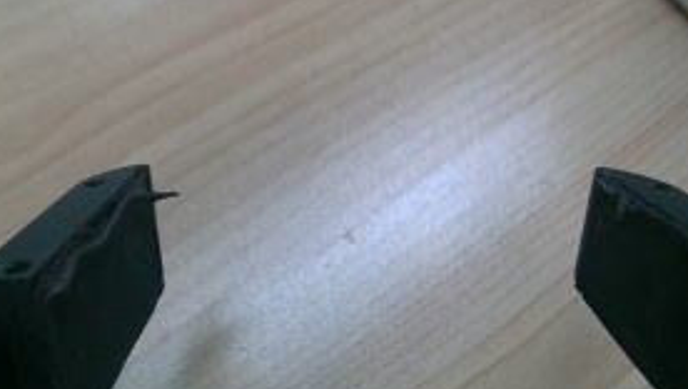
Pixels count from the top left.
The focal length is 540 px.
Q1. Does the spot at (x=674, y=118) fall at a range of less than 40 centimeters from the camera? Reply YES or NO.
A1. YES.

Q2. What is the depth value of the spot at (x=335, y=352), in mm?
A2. 125 millimeters.

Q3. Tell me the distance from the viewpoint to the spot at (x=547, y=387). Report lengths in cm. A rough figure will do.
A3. 12 centimeters.

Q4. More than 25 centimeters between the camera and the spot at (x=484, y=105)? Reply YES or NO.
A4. NO.

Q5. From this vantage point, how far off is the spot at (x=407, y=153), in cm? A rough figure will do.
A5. 15 centimeters.

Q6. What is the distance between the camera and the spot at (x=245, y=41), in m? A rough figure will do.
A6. 0.17 meters.

